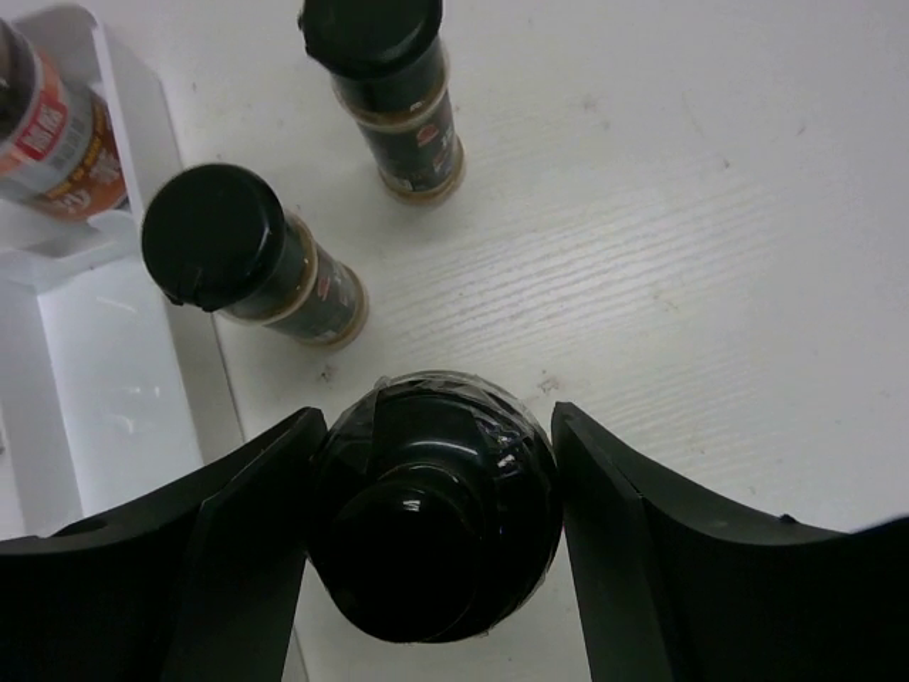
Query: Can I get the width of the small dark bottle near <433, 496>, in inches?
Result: Approximately 2.0 in.
